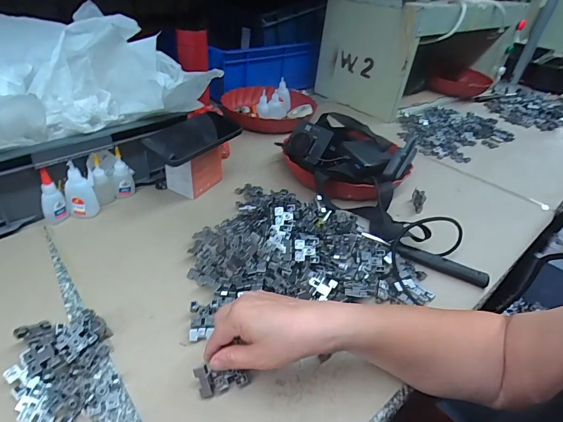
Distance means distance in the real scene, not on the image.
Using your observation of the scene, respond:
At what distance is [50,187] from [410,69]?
3.039ft

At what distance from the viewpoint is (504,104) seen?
1191 millimetres

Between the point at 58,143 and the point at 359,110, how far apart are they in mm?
839

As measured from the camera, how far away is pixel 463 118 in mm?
1010

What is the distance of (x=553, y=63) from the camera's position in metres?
1.501

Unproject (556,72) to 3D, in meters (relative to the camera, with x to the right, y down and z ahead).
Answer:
(1.068, -0.539, 1.415)

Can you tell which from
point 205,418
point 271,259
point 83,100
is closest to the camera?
point 205,418

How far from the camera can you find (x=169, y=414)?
31.4cm

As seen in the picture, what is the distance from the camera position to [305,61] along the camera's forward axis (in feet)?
3.760

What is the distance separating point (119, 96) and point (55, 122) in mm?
101

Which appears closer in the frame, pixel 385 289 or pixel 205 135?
pixel 385 289

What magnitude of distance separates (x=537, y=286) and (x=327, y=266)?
2.068 feet

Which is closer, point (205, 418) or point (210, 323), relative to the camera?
point (205, 418)

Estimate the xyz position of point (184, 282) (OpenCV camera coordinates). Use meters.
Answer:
(-0.129, 0.095, 0.447)

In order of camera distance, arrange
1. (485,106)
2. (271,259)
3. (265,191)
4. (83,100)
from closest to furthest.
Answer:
(271,259), (83,100), (265,191), (485,106)

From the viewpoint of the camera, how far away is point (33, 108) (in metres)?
0.454

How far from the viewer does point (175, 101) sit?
0.570m

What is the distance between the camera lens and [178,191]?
1.995 ft

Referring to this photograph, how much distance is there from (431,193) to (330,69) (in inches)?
21.79

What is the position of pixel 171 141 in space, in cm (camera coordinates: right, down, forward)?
(-19.5, -12.3, 59.4)

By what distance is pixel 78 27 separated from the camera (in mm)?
508

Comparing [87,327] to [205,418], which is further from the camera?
[87,327]

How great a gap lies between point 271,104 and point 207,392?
0.697 meters
